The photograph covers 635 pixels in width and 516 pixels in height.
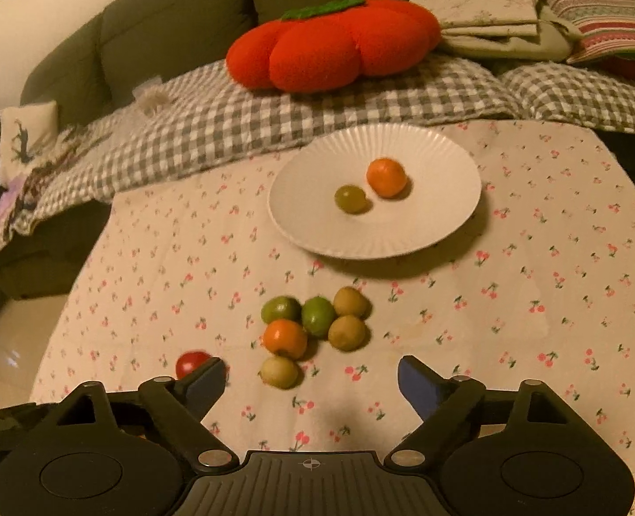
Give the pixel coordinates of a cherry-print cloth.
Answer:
(532, 296)

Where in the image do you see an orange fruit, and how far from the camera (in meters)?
(385, 177), 0.324 meters

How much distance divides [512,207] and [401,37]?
0.276 metres

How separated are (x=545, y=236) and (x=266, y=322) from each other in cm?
27.8

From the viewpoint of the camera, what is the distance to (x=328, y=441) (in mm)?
207

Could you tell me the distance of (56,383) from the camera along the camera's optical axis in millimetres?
300

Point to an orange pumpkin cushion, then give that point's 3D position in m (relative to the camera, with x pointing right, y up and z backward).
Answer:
(334,44), at (0.024, 0.291, -0.378)

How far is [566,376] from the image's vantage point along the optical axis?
0.183m

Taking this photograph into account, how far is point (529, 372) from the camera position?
19.7 centimetres

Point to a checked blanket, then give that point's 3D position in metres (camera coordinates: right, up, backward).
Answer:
[223, 110], at (-0.152, 0.244, -0.485)

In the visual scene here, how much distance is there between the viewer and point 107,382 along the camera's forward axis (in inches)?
11.20

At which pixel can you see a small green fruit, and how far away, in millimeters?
(350,198), 331 millimeters

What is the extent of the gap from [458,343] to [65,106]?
1.391 m

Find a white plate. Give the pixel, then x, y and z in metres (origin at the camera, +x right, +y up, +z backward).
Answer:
(436, 224), at (0.105, 0.031, -0.279)

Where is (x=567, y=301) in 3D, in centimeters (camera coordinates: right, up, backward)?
(21.5, -3.2, -22.0)

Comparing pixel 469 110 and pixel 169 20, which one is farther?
pixel 169 20

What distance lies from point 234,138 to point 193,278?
0.236 m

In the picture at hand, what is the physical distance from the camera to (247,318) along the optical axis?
0.295 m

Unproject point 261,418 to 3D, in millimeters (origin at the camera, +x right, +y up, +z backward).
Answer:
(-43, -123, -230)

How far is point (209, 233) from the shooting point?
1.284ft

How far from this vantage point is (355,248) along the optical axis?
0.279 meters

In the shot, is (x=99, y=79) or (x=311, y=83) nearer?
(x=311, y=83)

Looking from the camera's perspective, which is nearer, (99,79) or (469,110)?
(469,110)
